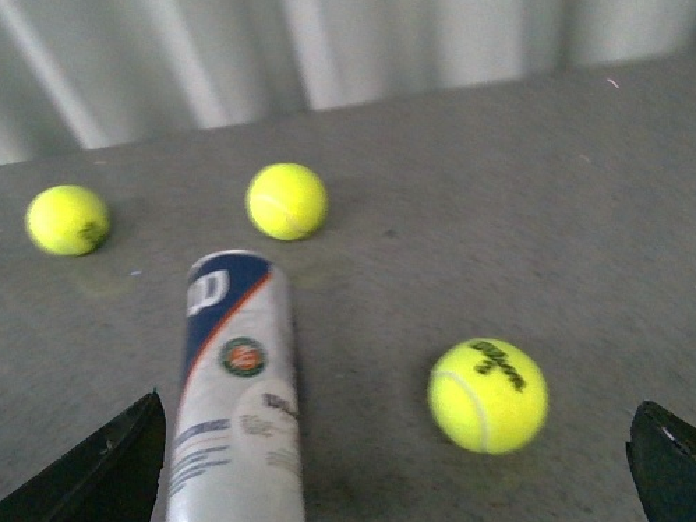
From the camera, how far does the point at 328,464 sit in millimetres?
344

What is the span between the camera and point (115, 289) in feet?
1.663

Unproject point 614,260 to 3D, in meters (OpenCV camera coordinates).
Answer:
(0.204, 0.000, 0.426)

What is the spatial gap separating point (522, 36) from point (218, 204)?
0.377 meters

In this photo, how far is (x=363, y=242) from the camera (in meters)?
0.491

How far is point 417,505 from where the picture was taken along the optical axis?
0.315 metres

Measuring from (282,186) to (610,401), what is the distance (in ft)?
0.973

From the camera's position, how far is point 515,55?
63.3cm

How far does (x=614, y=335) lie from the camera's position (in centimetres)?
37.7

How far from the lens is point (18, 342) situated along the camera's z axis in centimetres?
48.0

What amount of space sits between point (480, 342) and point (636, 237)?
0.633ft

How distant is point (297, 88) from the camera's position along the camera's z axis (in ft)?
2.211

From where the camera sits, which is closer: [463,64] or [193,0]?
[193,0]

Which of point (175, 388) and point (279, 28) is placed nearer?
point (175, 388)

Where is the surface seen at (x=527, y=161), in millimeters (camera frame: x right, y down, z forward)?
(171, -95, 533)

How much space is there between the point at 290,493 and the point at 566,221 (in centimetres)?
31.8

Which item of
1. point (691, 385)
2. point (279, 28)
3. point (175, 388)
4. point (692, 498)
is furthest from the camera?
point (279, 28)

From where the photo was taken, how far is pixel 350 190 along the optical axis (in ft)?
1.801

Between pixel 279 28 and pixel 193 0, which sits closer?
pixel 193 0

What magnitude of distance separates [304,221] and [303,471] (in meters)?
0.219

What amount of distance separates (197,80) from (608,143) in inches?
17.50

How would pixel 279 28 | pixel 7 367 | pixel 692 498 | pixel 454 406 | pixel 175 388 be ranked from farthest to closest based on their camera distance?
pixel 279 28, pixel 7 367, pixel 175 388, pixel 454 406, pixel 692 498

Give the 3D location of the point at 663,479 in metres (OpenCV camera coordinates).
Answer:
(0.051, 0.035, 0.088)
